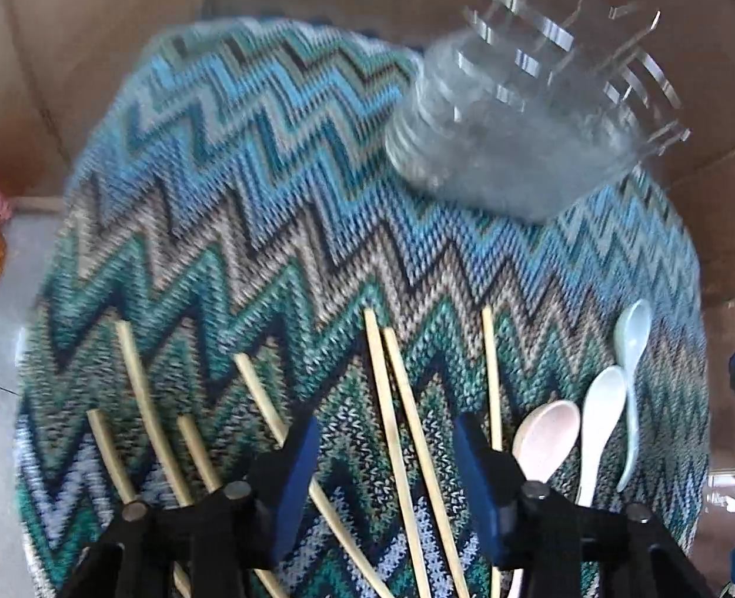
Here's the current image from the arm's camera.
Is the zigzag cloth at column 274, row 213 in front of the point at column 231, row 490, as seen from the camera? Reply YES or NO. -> NO.
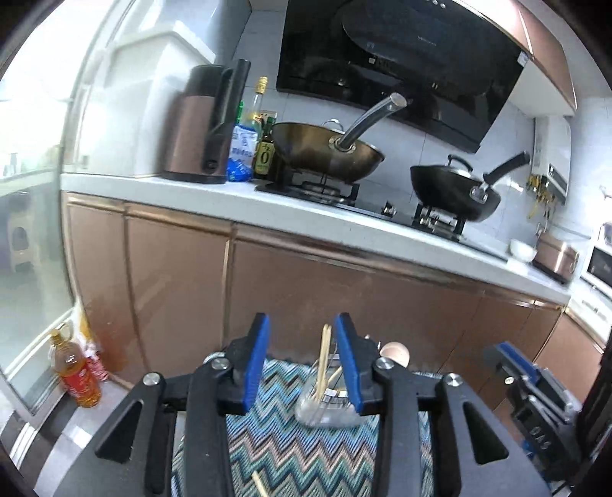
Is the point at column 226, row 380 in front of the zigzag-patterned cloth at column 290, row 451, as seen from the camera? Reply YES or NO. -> YES.
